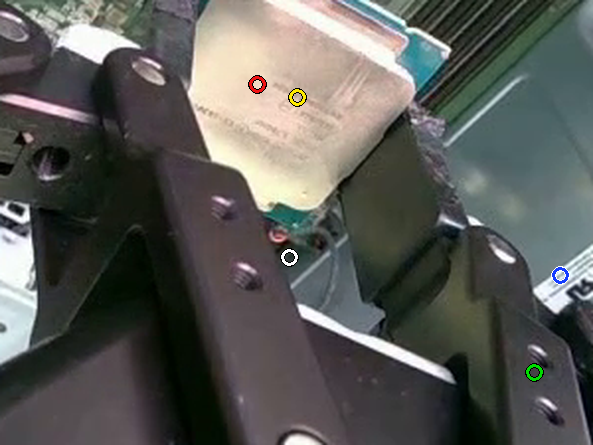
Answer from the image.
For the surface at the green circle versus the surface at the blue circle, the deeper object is the surface at the blue circle.
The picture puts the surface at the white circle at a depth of 39.8 cm.
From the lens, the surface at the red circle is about 14.2 cm away.
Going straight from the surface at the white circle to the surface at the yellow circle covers 25.6 cm.
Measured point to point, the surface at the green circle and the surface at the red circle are 7.2 cm apart.
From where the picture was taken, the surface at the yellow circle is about 14.5 cm away.
